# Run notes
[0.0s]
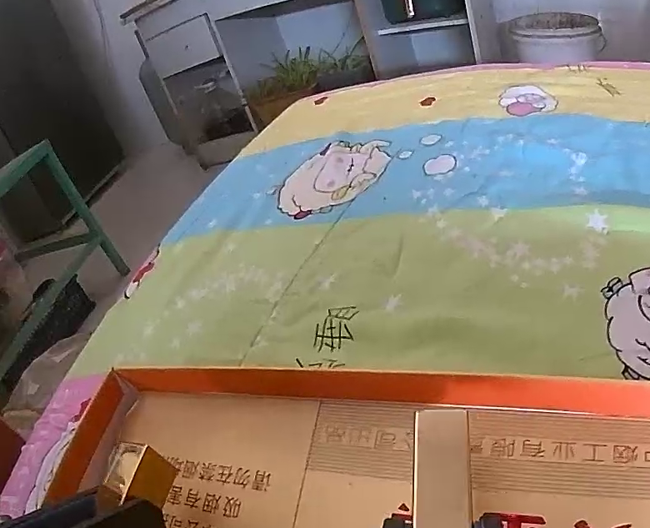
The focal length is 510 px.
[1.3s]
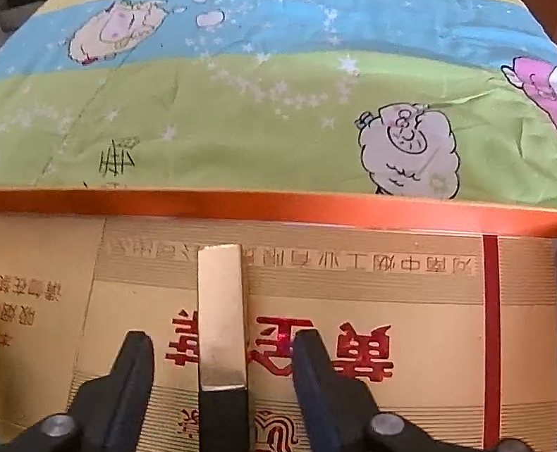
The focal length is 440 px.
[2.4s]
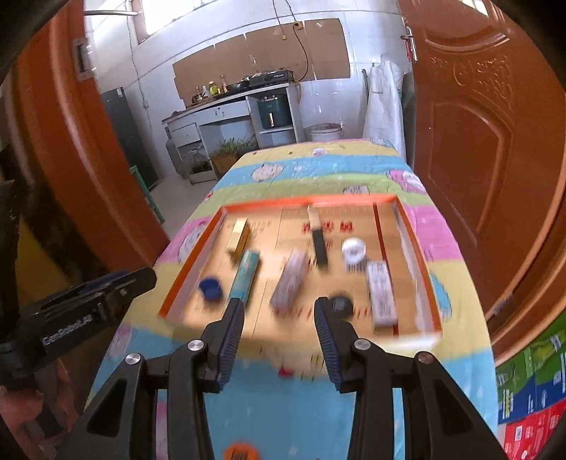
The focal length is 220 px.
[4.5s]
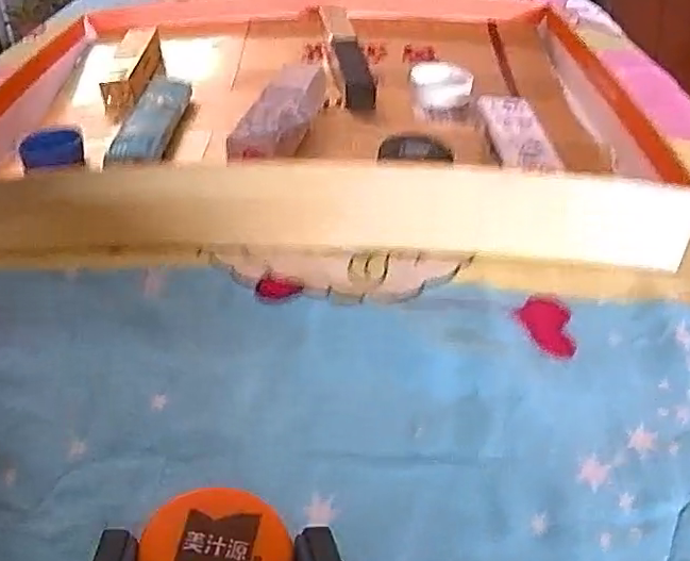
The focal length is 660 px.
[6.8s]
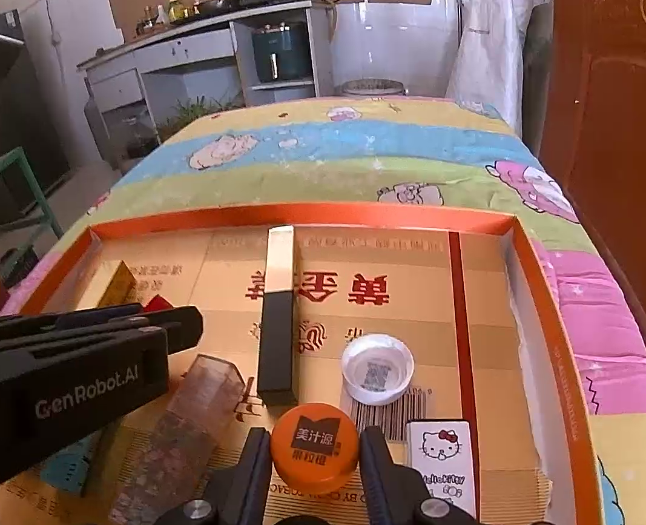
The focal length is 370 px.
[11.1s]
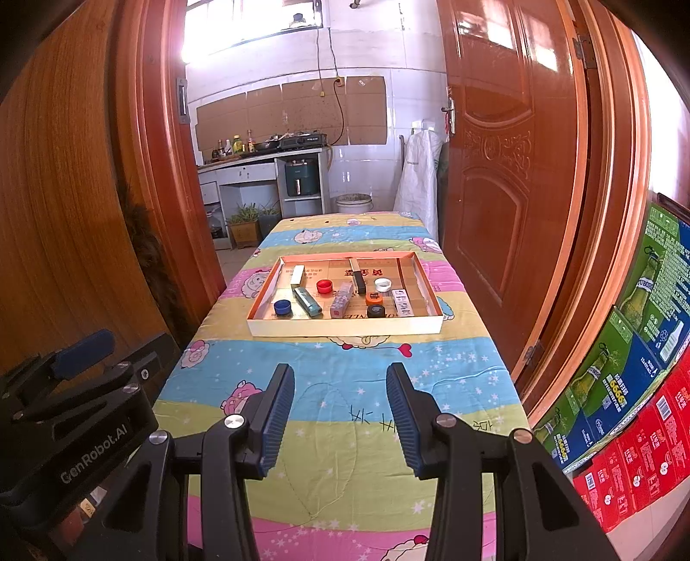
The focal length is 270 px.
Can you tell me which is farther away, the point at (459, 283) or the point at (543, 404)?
The point at (543, 404)
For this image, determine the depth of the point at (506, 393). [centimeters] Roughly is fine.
~28 cm
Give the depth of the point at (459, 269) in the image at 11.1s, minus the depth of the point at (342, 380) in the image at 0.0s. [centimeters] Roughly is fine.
99 cm
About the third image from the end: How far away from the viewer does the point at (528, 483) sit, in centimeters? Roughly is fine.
~15 cm
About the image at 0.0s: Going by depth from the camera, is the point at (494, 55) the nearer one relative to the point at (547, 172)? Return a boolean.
False
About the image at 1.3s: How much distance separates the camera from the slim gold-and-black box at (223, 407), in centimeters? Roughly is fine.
~11 cm
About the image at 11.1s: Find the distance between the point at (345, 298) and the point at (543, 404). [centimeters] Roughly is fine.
~71 cm
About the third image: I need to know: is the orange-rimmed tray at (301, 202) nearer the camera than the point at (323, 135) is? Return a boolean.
True
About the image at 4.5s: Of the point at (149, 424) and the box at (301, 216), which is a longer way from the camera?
The box at (301, 216)
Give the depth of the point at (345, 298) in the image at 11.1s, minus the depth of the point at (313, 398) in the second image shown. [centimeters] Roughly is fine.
34 cm
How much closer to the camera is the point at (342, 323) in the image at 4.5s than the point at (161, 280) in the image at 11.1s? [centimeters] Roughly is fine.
17 cm
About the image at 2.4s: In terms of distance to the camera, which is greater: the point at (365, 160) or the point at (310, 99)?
The point at (310, 99)
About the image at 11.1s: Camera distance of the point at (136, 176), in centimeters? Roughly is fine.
~29 cm
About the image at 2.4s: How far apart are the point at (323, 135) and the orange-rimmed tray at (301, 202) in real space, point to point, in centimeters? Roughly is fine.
~148 cm
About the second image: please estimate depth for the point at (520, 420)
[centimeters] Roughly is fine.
~12 cm
